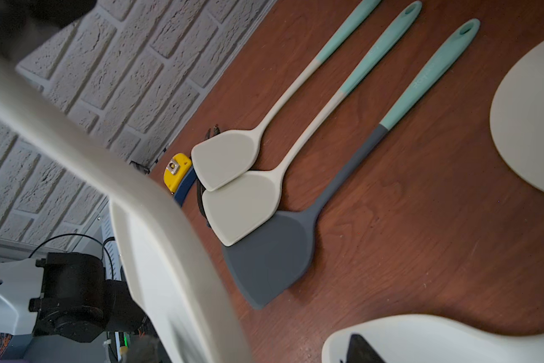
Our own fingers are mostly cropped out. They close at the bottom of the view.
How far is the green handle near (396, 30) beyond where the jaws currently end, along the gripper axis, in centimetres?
27.4 cm.
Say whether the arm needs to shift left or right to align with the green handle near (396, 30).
Right.
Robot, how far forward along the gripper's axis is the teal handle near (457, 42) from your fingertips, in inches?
8.6 in.
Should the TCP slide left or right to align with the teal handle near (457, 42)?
Right.
